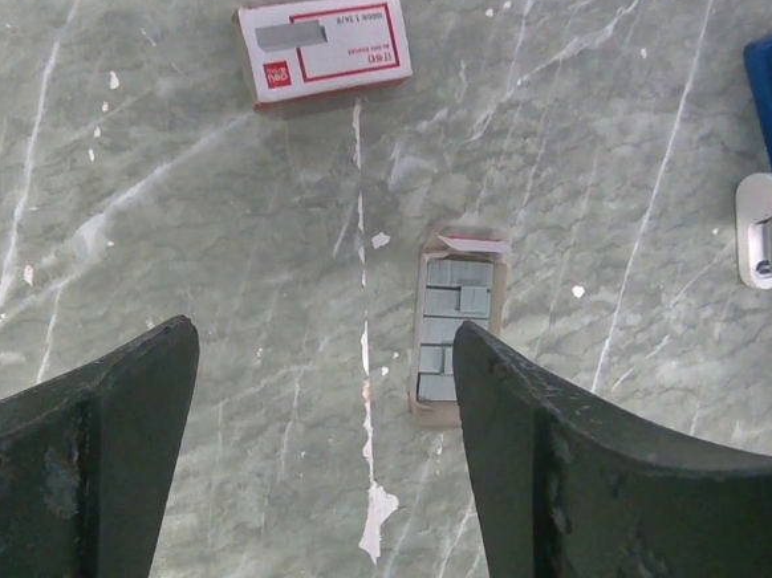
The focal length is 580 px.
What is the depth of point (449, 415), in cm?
27.6
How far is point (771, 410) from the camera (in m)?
0.342
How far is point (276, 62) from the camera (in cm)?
22.8
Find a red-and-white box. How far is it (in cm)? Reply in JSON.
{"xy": [325, 44], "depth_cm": 23.3}
